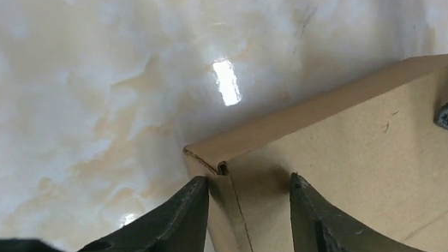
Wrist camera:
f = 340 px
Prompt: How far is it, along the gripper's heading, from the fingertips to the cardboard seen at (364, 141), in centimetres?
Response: 2.7 centimetres

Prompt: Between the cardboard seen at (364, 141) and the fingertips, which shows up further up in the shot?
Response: the cardboard seen at (364, 141)

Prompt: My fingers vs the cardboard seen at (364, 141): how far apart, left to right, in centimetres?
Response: 5.8 centimetres right

